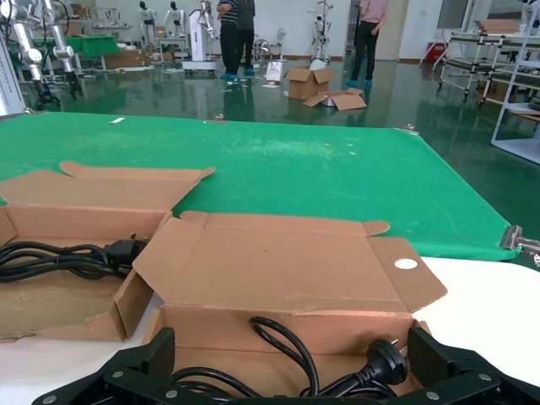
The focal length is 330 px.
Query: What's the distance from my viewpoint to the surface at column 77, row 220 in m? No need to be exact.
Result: ~0.5 metres
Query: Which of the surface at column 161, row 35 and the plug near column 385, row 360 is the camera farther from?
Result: the surface at column 161, row 35
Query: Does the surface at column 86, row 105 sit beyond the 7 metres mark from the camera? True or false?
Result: false
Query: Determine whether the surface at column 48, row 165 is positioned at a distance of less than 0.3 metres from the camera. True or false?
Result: false
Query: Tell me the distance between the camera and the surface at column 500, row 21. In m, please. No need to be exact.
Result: ~3.4 metres
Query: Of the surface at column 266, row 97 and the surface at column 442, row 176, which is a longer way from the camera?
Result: the surface at column 266, row 97
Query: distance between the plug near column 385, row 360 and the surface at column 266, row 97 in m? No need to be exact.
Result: ~4.1 metres
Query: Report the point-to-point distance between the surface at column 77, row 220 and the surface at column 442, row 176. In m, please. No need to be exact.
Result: ~0.6 metres
